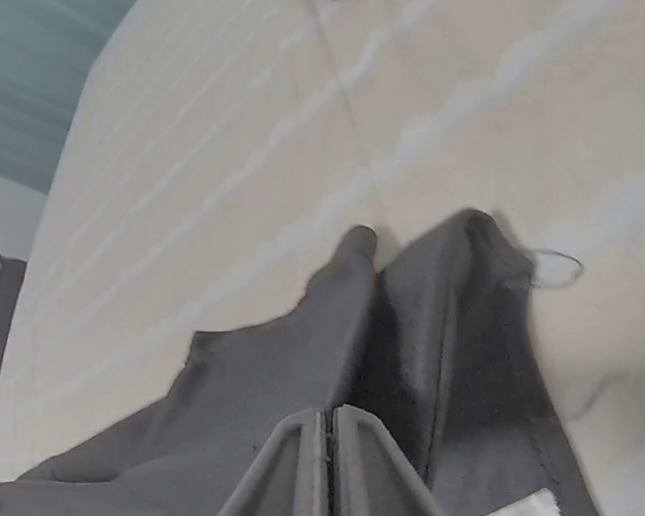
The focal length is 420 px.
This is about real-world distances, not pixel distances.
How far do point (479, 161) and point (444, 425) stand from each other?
0.098m

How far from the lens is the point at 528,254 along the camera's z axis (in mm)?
138

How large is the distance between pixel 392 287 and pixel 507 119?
80 mm

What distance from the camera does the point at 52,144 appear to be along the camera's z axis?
2055 millimetres

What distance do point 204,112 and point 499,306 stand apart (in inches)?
12.66

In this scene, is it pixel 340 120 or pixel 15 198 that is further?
pixel 15 198

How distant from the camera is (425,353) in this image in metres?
0.133

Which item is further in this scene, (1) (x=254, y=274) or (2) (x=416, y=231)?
(1) (x=254, y=274)

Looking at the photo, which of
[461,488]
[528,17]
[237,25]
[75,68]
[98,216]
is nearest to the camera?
[461,488]

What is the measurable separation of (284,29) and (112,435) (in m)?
0.354

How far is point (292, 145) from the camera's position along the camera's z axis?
0.815 ft

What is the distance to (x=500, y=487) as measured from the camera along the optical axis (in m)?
0.122

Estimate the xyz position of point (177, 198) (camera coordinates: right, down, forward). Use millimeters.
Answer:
(-124, -49, 349)

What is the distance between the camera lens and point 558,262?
0.130 metres

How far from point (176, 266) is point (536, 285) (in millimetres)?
257

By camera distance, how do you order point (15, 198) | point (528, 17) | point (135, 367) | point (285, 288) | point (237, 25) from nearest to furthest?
point (528, 17), point (285, 288), point (135, 367), point (237, 25), point (15, 198)

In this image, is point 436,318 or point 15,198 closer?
point 436,318

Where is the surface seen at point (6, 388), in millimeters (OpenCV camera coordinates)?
(-643, 286, 741)

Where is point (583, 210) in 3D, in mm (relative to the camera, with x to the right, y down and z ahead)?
(87, -14, 127)

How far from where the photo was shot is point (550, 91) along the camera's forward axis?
5.61 inches

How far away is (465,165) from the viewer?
163mm

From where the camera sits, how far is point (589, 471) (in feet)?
0.355

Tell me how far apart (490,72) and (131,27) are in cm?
110.7
